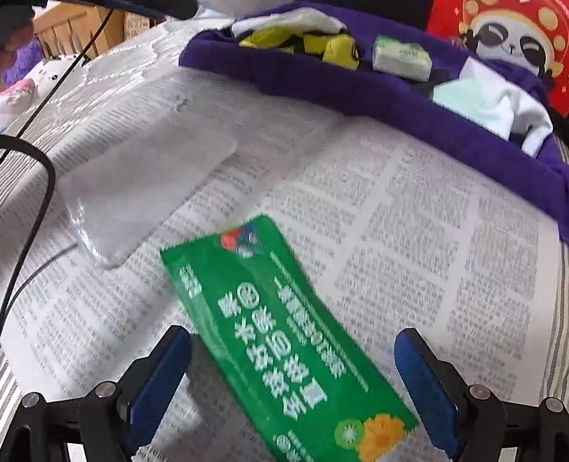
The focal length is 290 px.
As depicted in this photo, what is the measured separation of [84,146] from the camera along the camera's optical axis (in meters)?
0.191

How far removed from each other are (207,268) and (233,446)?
0.076 metres

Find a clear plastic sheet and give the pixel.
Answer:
[150,194]

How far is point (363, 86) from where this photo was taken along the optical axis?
0.585 feet

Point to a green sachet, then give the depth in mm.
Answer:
(282, 351), 104 mm

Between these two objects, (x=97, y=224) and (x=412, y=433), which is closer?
(x=412, y=433)

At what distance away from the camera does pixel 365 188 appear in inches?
6.24

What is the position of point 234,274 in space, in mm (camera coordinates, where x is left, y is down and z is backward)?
(21, 18, -122)

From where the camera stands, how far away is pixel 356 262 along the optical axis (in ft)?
0.435

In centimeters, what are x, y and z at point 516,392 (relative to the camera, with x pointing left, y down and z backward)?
(-11.3, 7.6, -9.2)

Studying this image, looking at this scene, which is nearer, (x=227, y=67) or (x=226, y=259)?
(x=226, y=259)

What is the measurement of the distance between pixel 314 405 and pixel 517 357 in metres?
0.107

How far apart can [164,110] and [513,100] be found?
0.272m

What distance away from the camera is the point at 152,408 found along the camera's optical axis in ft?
0.232

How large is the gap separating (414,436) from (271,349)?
7.0 centimetres

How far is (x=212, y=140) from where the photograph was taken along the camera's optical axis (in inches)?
7.23

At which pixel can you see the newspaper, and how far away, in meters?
(430,233), 0.141 meters

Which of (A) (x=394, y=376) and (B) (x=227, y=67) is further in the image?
(B) (x=227, y=67)

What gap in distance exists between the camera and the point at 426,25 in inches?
11.54

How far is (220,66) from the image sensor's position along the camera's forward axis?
0.225m
